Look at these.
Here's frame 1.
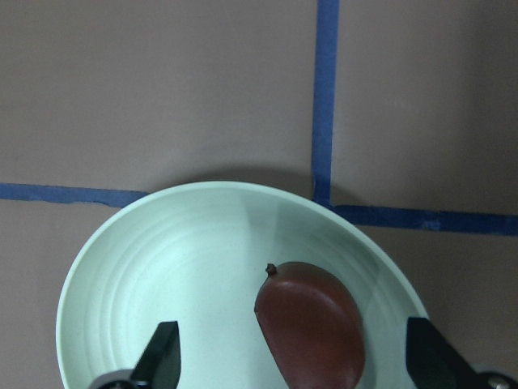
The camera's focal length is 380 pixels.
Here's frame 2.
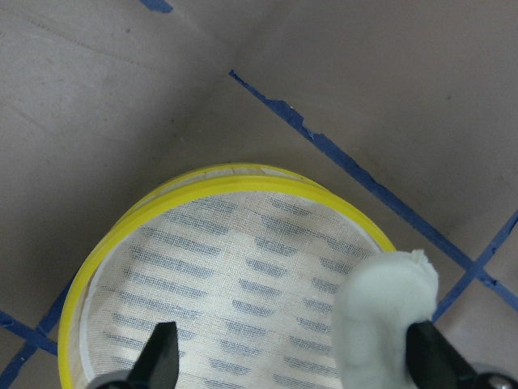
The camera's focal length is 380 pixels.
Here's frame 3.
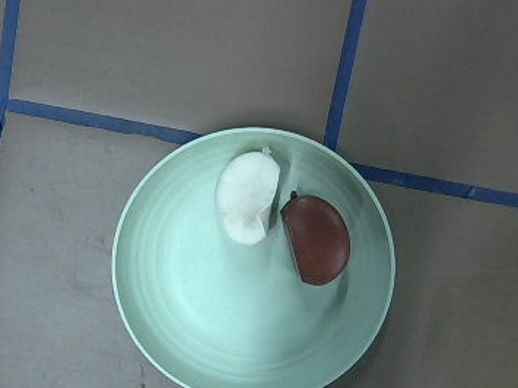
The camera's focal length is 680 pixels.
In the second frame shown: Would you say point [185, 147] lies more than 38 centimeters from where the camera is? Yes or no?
no

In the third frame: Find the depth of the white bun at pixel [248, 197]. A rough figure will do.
46 centimeters

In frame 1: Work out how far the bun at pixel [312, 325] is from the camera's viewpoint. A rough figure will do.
16 centimeters

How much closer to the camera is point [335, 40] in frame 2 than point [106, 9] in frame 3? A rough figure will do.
23 centimeters

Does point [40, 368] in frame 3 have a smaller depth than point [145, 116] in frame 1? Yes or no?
no

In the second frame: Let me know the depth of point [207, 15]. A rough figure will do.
24 centimeters

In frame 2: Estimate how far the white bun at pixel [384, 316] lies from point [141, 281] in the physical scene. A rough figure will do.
15 centimeters

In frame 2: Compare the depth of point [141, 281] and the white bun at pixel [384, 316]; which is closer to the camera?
the white bun at pixel [384, 316]

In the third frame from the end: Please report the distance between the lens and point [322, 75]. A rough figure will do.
18 centimeters

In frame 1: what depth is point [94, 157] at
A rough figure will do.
21 centimeters

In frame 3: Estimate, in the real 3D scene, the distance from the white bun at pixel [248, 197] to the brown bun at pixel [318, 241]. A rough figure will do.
6 centimeters

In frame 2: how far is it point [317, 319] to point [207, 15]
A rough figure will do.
22 centimeters

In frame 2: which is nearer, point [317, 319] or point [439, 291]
point [317, 319]

